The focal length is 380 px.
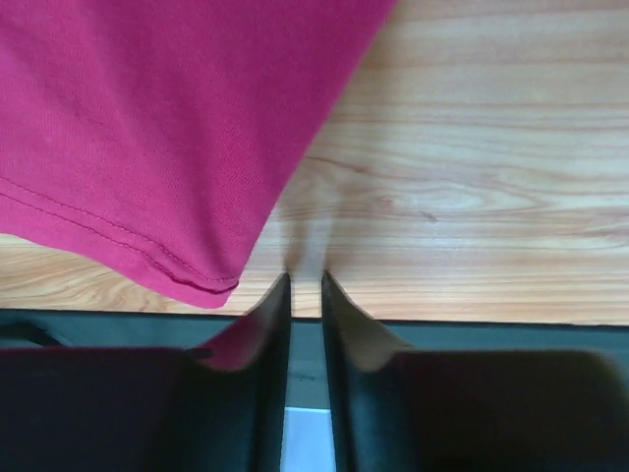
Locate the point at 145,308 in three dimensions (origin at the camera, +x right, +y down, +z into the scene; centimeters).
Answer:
(-7.9, 3.6, 18.3)

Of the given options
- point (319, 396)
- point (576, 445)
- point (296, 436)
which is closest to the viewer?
point (576, 445)

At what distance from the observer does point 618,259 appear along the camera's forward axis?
122 millimetres

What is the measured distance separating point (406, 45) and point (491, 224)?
6.3 cm

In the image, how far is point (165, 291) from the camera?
0.493 feet

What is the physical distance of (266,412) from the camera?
0.065m

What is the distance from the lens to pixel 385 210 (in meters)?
0.116

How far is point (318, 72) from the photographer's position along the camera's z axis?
0.082 meters

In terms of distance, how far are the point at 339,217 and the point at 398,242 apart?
2.3cm

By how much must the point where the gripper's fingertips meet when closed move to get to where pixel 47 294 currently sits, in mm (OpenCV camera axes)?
(-126, 9, 33)

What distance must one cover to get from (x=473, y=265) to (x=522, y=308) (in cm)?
3.7

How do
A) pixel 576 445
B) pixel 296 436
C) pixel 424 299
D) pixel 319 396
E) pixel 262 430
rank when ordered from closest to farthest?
pixel 576 445 < pixel 262 430 < pixel 424 299 < pixel 319 396 < pixel 296 436

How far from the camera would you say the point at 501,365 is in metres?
0.033

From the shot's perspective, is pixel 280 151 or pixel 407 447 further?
pixel 280 151

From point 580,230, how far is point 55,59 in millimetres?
148

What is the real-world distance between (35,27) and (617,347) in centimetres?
22.9

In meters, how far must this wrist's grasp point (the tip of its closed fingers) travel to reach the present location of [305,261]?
0.013

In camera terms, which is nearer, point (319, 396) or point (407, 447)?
point (407, 447)

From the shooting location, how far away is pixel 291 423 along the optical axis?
0.290 m

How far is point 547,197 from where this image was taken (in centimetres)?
10.6

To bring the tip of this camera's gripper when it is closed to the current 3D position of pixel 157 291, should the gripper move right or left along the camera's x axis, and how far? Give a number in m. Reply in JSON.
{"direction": "left", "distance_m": 0.060}

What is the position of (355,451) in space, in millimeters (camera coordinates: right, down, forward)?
(8, 36, 63)

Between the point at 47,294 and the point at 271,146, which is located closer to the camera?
the point at 271,146

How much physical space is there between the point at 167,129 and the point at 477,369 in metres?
0.089

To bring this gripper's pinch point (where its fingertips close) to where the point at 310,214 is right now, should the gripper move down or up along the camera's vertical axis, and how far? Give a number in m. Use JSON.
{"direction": "up", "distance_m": 0.026}

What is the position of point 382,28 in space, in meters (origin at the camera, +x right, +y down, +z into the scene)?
(0.015, -0.042, 0.076)

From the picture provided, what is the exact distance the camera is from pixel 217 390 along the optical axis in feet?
0.144
